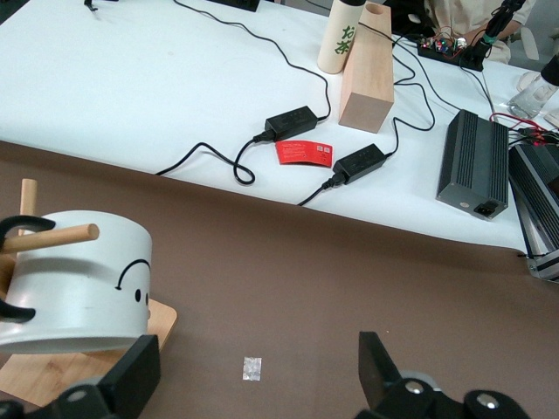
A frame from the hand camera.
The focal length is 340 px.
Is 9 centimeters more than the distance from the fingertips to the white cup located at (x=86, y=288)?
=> no
